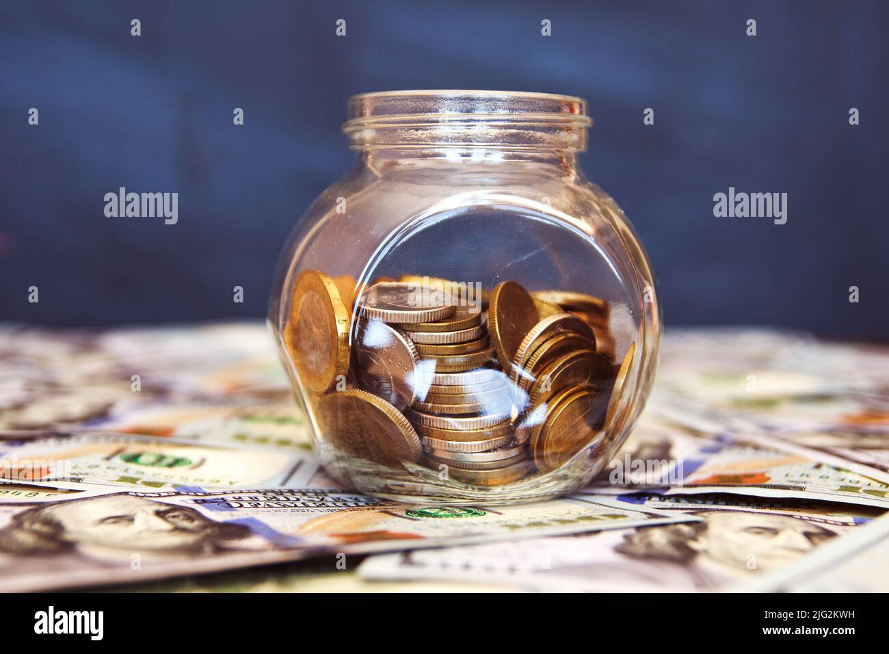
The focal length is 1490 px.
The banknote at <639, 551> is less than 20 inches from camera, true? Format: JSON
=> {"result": true}
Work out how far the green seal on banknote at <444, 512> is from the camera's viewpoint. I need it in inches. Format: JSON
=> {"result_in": 12.9}
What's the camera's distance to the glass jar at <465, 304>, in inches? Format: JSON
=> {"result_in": 12.8}
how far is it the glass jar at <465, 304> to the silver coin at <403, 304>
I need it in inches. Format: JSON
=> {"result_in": 0.5}
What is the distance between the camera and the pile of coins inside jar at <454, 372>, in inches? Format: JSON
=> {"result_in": 12.6}
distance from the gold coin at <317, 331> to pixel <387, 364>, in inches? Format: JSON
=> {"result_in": 0.8}
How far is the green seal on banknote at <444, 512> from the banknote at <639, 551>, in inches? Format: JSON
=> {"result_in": 1.8}
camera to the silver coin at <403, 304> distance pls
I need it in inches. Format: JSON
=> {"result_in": 12.8}
